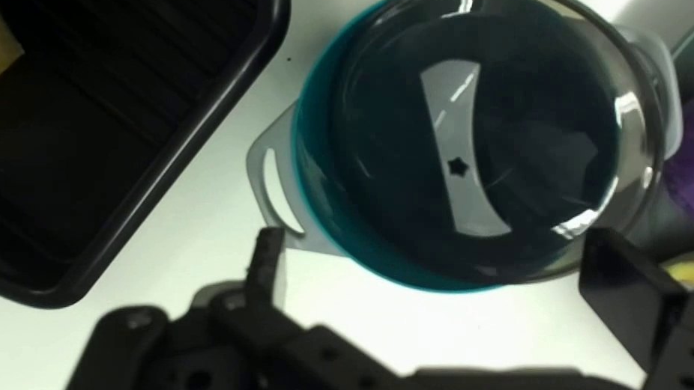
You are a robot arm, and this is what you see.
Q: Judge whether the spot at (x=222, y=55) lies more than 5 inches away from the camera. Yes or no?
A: Yes
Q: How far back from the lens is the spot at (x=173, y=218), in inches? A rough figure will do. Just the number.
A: 12
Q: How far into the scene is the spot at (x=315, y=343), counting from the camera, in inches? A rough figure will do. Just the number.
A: 4
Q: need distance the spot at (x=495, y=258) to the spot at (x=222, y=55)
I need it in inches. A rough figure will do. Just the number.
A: 6
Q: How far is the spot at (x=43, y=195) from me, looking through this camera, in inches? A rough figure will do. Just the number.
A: 12
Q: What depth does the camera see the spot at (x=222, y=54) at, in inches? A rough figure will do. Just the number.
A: 11
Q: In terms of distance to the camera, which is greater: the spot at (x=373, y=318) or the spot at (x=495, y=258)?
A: spot at (x=373, y=318)
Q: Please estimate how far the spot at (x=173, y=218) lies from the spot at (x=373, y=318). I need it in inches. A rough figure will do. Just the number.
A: 5
